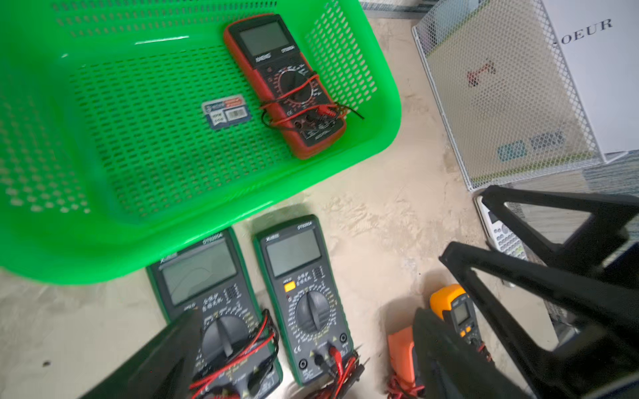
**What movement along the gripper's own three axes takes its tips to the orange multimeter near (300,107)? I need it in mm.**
13 millimetres to the left, 53 millimetres up, 233 millimetres forward

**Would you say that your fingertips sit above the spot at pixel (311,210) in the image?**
No

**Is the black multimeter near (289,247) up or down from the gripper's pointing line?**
Down

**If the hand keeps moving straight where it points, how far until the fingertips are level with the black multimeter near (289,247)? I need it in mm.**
145 millimetres

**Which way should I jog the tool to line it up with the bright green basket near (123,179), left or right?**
Left

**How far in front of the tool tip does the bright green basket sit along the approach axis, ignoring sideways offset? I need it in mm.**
150 millimetres

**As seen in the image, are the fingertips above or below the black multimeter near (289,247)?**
Below

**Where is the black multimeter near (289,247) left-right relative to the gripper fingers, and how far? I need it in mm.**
25 millimetres to the left

